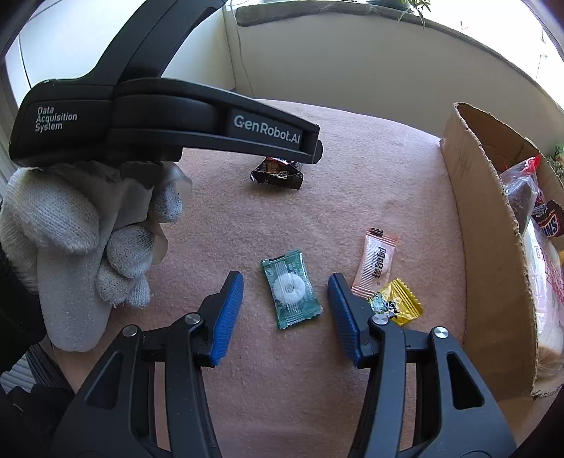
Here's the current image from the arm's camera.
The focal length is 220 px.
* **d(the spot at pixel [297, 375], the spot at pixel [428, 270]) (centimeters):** 10
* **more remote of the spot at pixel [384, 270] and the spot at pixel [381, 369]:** spot at pixel [384, 270]
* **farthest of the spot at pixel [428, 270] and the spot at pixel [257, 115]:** spot at pixel [428, 270]
